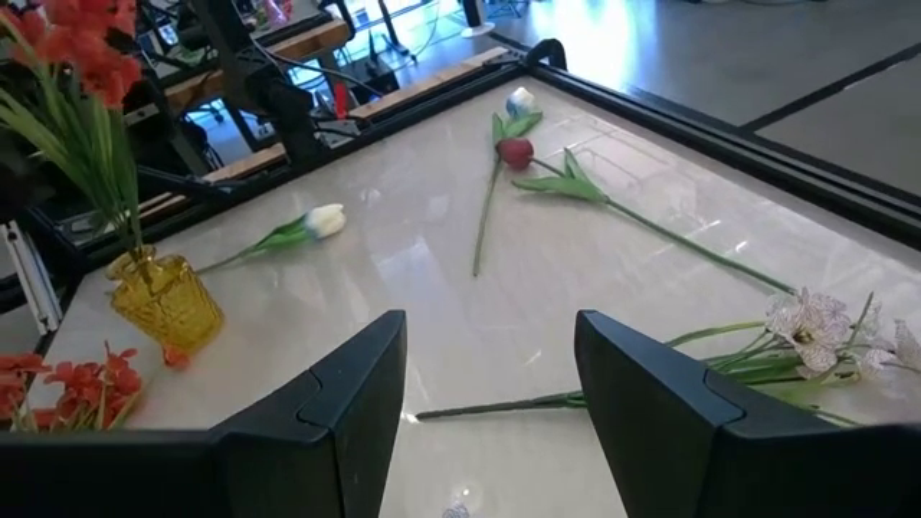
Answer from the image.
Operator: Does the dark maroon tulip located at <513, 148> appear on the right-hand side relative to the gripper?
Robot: Yes
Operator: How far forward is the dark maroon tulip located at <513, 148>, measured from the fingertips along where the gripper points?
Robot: About 15.5 in
